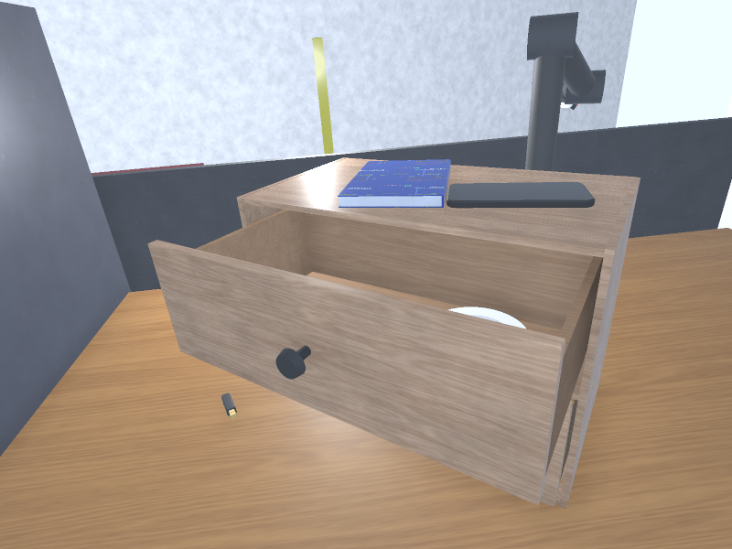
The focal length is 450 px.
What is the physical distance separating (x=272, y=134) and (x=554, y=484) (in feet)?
8.628

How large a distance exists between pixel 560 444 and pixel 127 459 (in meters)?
0.545

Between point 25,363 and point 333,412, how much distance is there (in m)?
0.567

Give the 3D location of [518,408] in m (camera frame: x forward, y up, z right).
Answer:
(0.306, -0.091, 0.103)

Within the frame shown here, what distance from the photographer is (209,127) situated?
100.18 inches

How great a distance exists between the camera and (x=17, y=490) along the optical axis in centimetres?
57.5

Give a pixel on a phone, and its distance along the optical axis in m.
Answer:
(520, 195), 0.487 m

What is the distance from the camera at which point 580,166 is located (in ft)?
3.595

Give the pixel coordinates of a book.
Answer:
(398, 185)

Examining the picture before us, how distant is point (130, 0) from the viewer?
2158 mm

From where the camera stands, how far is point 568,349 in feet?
1.070

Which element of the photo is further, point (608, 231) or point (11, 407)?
point (11, 407)

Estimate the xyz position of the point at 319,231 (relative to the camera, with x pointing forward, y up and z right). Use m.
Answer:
(0.675, 0.065, -0.069)

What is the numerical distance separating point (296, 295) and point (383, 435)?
0.146 meters

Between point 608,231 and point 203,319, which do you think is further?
point 203,319

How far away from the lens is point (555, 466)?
47.1 cm

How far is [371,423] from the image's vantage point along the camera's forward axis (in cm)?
40.0

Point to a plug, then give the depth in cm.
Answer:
(229,405), 67.2 cm

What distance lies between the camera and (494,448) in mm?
333

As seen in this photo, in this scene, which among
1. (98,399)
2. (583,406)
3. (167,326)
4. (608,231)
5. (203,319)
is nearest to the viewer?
(608,231)
